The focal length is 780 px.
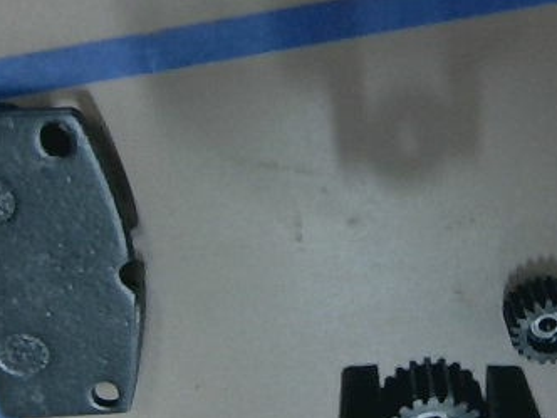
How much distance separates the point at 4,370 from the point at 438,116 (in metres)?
0.130

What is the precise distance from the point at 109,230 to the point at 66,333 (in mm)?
32

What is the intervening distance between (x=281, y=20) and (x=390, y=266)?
7.2 centimetres

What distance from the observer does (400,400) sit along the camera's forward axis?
0.477ft

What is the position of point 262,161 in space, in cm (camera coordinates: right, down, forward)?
(-0.4, -1.2, 19.4)

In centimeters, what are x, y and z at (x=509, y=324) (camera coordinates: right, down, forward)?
(6.2, 3.1, 20.8)

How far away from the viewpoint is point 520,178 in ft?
0.629

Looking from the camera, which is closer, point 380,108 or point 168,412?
point 380,108

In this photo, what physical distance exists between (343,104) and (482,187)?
42mm

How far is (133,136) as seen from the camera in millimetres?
193

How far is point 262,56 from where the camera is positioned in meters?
0.181

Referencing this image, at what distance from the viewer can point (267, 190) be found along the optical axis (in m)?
0.198

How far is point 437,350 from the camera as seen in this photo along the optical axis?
21.9 cm

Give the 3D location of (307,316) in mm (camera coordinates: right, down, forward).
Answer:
(8, 29, 216)

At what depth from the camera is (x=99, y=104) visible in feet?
0.622

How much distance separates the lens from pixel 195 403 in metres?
0.232

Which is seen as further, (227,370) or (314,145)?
(227,370)

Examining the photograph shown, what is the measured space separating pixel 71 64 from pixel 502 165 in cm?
10.6

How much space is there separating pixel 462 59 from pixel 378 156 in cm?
3.2

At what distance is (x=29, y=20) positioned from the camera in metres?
0.180

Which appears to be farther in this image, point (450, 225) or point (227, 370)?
point (227, 370)
